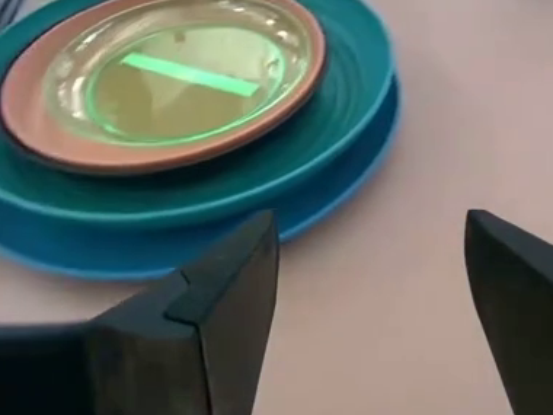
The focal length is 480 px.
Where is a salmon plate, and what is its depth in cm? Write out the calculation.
Pixel: (63, 127)
Edges: (0, 114), (325, 42)
Span in the image = sqrt((325 - 0)^2 + (114 - 42)^2) = 333 px
True span ≈ 18.1 cm
Distance from the camera = focal length * true span / span in the image = 480 * 18.1 / 333 = 26.1 cm
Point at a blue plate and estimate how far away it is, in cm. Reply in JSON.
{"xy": [157, 229], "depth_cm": 20.1}
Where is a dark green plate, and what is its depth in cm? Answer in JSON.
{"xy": [347, 41], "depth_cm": 30.9}
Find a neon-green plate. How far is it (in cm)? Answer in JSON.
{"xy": [181, 79], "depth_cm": 29.3}
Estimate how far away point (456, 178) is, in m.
0.26
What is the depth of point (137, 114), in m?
0.27
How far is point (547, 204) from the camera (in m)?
0.25
